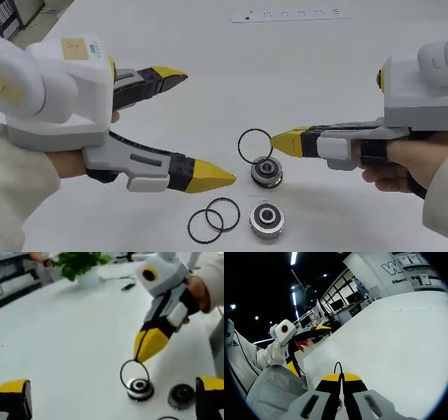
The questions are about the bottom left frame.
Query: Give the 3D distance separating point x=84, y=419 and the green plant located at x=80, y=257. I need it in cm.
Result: 79.1 cm
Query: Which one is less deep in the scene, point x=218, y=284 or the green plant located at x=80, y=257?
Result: point x=218, y=284
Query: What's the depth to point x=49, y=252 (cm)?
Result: 130.1 cm
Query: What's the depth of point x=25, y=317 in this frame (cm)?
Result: 60.0 cm
